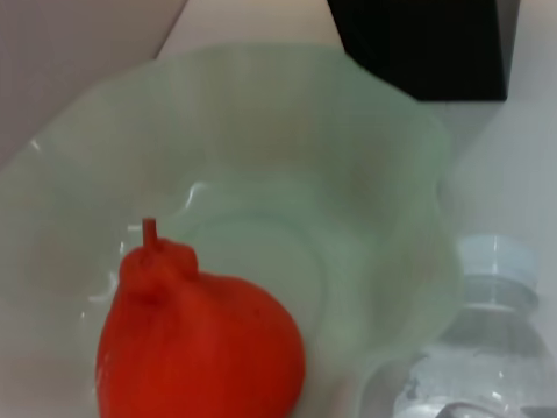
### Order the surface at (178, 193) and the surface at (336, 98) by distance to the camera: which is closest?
The surface at (336, 98).

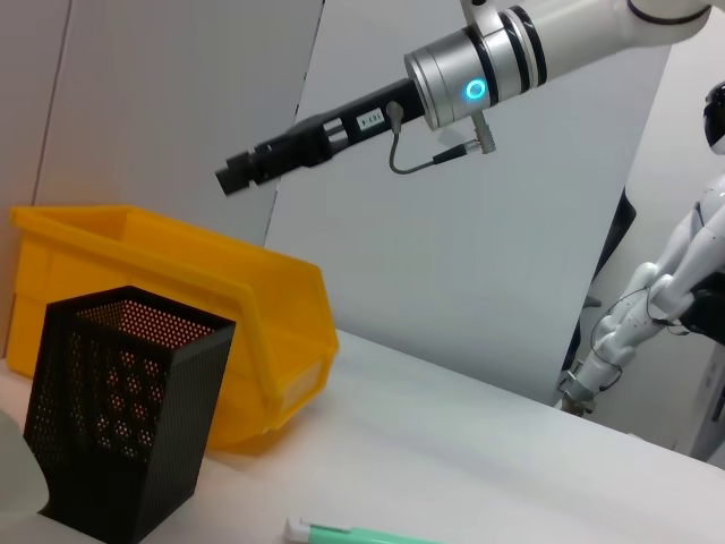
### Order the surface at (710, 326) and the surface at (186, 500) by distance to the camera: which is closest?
The surface at (186, 500).

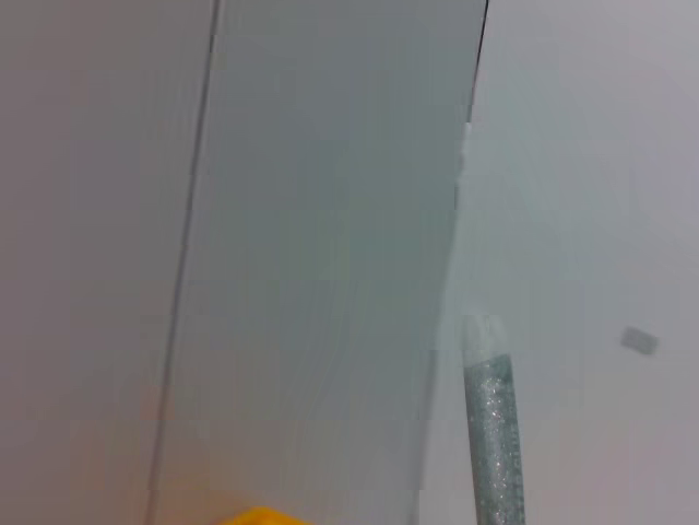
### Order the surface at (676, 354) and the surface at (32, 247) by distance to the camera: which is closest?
The surface at (32, 247).

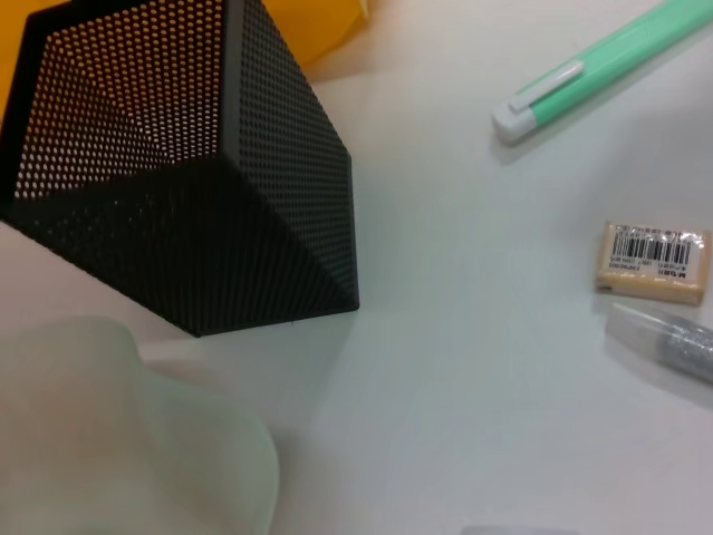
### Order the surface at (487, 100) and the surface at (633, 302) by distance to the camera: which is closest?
The surface at (633, 302).

